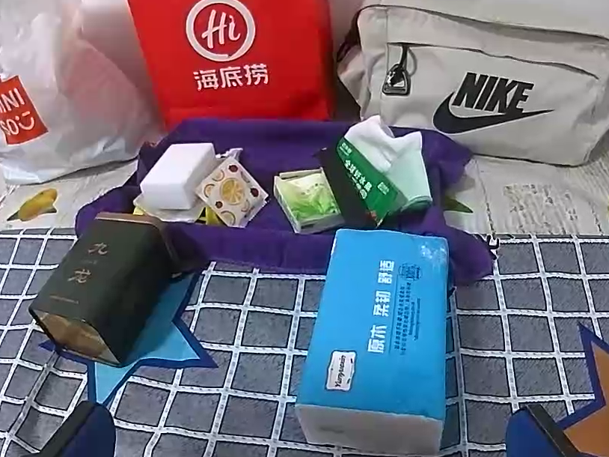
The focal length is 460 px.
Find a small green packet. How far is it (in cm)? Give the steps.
Pixel: (307, 199)
Endpoints: (282, 210), (331, 191)
Size in the image = √((331 − 282)² + (210 − 191)²) = 53 px
Actual size ≈ 5.2 cm
Depth = focal length × actual size ÷ size in the image = 460 × 5.2 ÷ 53 = 45.1 cm
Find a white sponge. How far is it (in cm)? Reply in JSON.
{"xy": [176, 168], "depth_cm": 43.1}
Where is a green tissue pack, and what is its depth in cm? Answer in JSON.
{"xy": [377, 173], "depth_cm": 43.4}
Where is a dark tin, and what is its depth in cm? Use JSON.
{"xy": [99, 284], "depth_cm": 33.6}
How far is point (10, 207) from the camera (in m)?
0.549
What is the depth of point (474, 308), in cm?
35.9
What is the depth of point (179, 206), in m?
0.427
